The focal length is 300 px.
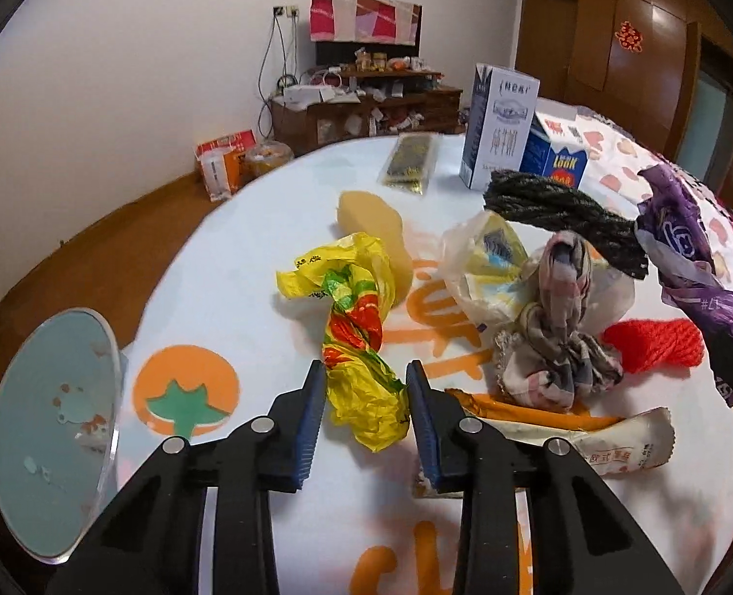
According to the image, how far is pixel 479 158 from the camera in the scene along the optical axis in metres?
0.258

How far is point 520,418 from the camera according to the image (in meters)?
0.119

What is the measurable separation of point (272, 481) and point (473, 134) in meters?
0.307

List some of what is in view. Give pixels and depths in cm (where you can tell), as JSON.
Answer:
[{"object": "patterned cloth", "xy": [555, 335], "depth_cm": 12.9}, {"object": "crumpled yellow plastic bag", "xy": [360, 335], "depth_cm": 13.2}, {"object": "white snack wrapper", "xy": [609, 448]}, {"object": "clear bag", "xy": [486, 262]}, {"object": "white round table", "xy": [247, 248], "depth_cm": 20.2}]

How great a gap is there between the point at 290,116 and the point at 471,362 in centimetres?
179.1

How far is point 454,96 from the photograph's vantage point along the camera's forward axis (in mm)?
1994

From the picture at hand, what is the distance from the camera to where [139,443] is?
10.1 centimetres

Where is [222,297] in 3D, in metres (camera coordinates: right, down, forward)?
(-0.088, 0.000, 0.170)

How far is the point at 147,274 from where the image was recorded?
1.070 m

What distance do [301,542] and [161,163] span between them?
201.6 cm

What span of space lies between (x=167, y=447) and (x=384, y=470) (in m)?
0.087

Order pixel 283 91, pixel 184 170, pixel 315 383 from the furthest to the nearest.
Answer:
pixel 184 170 > pixel 283 91 > pixel 315 383

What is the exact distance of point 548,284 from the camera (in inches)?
4.97

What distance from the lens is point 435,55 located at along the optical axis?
6.842 feet

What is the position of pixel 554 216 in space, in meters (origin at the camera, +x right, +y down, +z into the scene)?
(0.104, -0.045, 0.139)

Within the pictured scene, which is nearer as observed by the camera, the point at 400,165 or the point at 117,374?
the point at 117,374

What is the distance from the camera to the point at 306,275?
147mm

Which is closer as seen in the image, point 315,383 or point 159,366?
point 315,383
